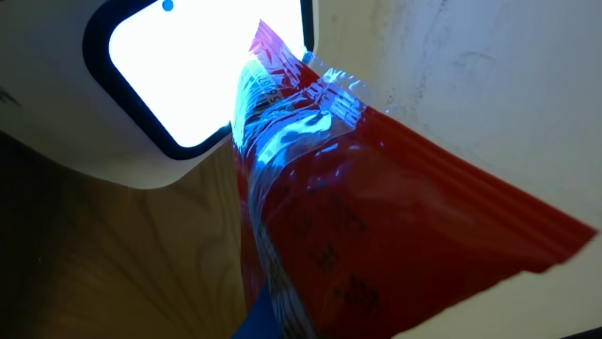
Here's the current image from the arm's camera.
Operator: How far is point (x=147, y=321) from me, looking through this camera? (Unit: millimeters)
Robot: ~282 mm
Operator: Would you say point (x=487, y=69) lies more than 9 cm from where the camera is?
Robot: yes
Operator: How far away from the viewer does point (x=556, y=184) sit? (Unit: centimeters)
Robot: ~18.0 cm
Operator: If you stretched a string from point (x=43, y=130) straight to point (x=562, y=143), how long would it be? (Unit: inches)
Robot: ~9.3 in
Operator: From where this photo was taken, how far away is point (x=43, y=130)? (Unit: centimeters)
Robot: ~9.4 cm
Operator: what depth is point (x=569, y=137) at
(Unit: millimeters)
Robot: ~163 mm
